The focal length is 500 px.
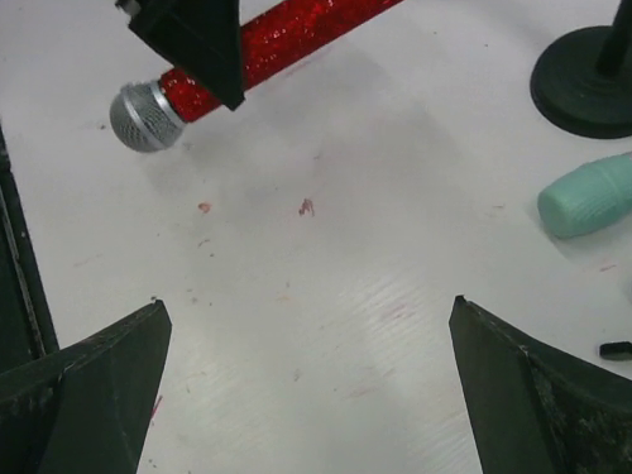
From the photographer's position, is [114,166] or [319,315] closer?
[319,315]

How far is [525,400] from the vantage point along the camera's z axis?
0.092 m

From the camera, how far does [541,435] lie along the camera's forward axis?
0.085 metres

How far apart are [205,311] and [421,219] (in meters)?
0.185

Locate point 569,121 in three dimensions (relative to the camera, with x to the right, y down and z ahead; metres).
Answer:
(0.202, -0.092, 0.389)

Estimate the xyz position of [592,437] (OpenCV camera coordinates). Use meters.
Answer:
(0.039, 0.029, 0.068)

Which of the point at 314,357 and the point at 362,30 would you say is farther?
the point at 362,30

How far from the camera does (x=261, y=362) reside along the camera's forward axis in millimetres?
363

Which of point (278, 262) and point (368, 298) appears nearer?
point (368, 298)

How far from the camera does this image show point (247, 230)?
41.8cm

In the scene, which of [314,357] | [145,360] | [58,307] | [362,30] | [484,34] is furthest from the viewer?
[362,30]

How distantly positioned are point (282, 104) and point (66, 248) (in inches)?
9.38

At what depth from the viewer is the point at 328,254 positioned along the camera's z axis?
0.392m

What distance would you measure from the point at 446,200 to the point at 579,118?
12.2 cm

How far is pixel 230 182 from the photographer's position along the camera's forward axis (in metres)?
0.446

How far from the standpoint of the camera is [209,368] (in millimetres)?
370

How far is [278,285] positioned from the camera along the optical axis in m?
0.389

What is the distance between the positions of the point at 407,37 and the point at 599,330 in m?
0.316

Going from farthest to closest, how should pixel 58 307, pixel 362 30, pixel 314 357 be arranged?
pixel 362 30 → pixel 58 307 → pixel 314 357

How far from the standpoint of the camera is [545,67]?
0.412m

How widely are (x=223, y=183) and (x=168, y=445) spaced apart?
219mm

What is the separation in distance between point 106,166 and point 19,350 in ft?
0.607

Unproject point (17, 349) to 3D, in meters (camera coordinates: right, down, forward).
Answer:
(-0.249, 0.094, 0.415)
